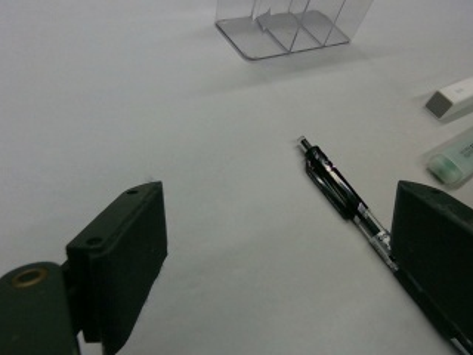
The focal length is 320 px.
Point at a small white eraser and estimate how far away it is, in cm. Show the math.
Location: (472, 89)
Endpoints: (460, 79), (470, 102)
Size in pixels = sqrt((470 - 460)**2 + (102 - 79)**2) = 25 px
Actual size ~ 2.2 cm
Depth = focal length * actual size / size in pixels = 320 * 2.2 / 25 = 28.2 cm
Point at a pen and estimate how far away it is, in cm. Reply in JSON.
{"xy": [349, 203], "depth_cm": 18.7}
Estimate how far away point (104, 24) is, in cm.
24.0
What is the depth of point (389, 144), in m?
0.238
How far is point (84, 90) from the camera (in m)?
0.196
